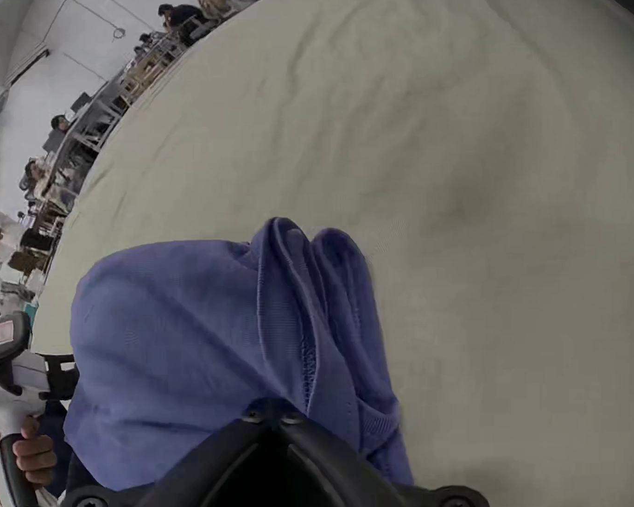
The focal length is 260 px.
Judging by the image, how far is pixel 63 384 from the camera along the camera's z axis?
14.0cm

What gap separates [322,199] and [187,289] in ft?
0.293

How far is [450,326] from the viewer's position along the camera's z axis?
93mm

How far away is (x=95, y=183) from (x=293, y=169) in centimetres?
83.9

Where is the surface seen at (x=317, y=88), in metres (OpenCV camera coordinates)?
(0.006, -0.143, 0.202)

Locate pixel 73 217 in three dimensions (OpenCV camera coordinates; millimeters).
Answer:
(-863, -166, 668)

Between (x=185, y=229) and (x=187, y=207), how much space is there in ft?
0.089

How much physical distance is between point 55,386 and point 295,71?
0.392m

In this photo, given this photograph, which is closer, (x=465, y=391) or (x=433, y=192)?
(x=465, y=391)

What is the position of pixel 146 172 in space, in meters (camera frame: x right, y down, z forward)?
(-0.250, -0.132, 0.331)

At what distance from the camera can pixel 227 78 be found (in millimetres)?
338

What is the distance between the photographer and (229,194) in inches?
7.50

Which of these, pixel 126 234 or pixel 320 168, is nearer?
pixel 320 168

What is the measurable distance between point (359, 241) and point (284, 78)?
0.722 feet

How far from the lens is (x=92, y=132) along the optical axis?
1337 millimetres

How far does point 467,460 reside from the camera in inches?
2.65

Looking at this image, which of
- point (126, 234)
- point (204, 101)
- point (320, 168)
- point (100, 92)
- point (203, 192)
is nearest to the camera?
point (320, 168)

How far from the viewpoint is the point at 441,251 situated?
0.106 metres

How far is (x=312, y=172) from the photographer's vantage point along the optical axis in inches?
6.27

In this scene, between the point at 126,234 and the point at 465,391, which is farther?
the point at 126,234

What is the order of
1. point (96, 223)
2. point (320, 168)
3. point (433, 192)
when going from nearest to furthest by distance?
1. point (433, 192)
2. point (320, 168)
3. point (96, 223)

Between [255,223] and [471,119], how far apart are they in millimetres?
146

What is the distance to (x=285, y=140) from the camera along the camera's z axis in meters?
0.187
